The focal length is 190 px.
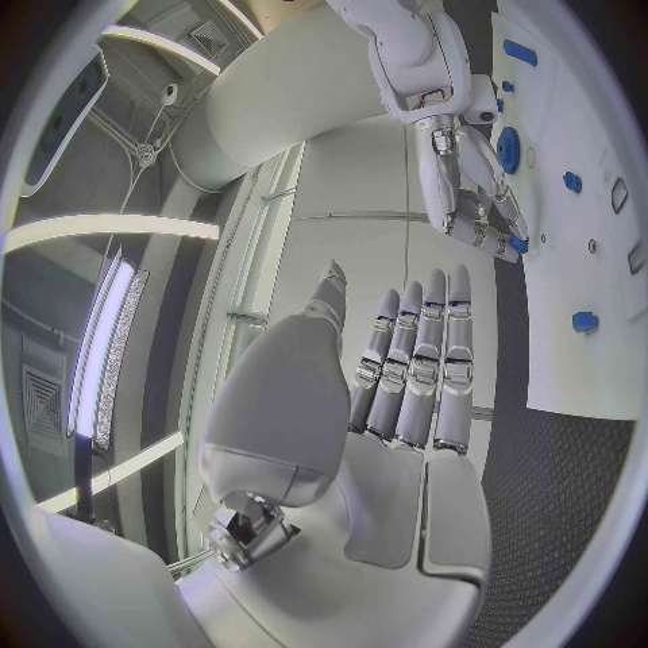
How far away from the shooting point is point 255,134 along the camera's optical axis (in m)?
1.145

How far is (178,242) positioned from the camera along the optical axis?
1.494 m

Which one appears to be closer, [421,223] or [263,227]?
[421,223]

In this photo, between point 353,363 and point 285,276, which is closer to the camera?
point 353,363

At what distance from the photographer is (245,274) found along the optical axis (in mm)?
1862

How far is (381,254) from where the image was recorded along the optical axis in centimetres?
103.5

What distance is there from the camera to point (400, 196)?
3.397ft

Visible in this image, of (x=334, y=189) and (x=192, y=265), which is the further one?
(x=192, y=265)

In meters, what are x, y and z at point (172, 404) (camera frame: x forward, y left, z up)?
(1.381, 1.546, -0.617)

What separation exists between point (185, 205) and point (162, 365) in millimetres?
1346

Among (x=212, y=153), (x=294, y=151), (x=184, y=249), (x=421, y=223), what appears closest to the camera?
(x=421, y=223)

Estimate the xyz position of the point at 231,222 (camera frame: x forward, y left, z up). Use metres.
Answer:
(1.614, 0.978, 0.862)

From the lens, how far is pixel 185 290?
151.1cm

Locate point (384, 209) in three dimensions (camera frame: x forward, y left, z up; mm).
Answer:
(1066, -369, 609)

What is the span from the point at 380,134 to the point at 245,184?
1.412 meters

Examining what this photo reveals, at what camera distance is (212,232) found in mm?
1259

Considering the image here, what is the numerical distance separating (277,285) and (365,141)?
119.4 cm

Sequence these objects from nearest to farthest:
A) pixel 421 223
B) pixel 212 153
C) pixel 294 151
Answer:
pixel 421 223, pixel 212 153, pixel 294 151

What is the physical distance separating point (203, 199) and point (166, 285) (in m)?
0.863

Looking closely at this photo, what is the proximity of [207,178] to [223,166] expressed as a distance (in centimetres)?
23.8

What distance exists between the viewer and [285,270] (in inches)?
50.58

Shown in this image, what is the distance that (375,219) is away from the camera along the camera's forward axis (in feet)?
3.536

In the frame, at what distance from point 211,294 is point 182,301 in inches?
13.05
